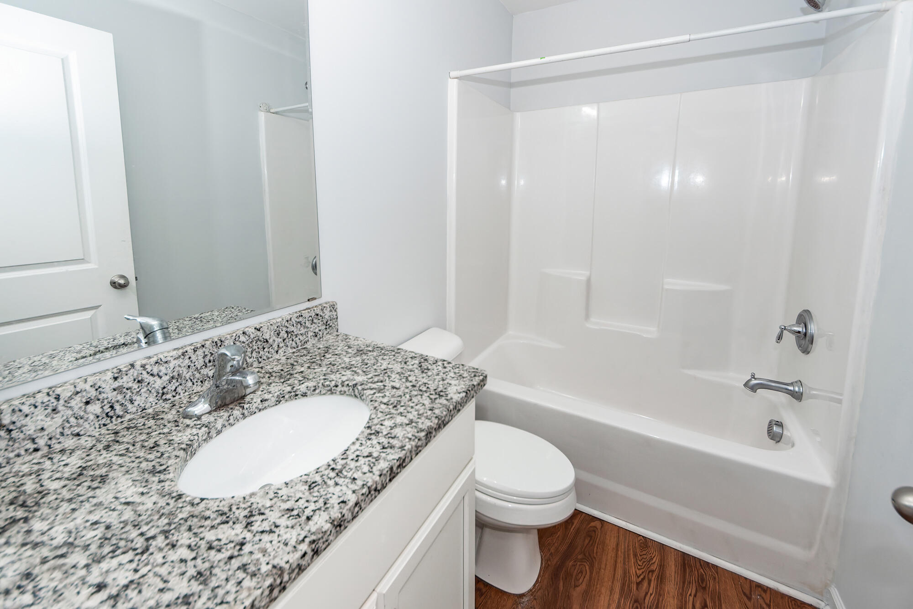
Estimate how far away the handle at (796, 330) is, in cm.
126.2
